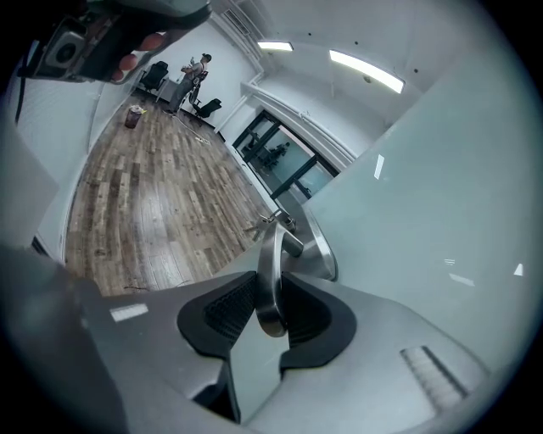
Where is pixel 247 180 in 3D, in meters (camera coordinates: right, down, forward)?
(-0.655, -0.824, 3.144)

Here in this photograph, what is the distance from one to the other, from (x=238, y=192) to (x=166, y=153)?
1406mm

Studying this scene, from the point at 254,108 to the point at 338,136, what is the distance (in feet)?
9.04

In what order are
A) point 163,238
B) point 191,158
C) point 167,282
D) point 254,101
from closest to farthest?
point 167,282
point 163,238
point 191,158
point 254,101

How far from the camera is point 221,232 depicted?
1.46 meters

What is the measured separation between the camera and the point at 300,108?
244.1 centimetres

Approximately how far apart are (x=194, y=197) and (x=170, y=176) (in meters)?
0.41

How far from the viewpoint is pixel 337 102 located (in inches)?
82.61

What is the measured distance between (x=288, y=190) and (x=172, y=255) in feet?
9.09

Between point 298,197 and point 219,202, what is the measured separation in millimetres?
1913

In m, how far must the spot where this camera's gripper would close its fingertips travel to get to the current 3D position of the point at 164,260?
1.12

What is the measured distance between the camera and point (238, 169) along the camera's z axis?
125.93 inches

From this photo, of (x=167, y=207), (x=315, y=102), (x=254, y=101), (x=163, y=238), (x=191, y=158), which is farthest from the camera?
(x=254, y=101)

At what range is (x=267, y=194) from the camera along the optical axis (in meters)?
3.24

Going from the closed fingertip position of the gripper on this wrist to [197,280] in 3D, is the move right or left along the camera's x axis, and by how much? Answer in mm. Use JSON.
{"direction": "left", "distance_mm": 632}

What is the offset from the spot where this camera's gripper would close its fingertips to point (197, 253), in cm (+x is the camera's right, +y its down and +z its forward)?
(-70.5, 31.9, 96.2)

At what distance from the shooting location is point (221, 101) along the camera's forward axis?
301.7 cm

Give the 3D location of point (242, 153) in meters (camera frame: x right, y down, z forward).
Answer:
(-0.996, -1.949, 3.828)

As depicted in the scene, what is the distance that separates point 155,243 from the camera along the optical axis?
0.80m

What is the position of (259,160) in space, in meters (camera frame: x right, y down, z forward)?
(-0.405, -1.531, 3.526)

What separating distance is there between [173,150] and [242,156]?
2.40m

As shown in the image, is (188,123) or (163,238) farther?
(188,123)

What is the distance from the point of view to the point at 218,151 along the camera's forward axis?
2934mm

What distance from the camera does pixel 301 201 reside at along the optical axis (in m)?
3.03

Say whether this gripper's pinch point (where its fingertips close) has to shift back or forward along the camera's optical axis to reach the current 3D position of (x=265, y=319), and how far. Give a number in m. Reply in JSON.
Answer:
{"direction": "back", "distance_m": 0.025}

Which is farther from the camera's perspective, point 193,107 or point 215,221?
point 193,107

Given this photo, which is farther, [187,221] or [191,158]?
[191,158]
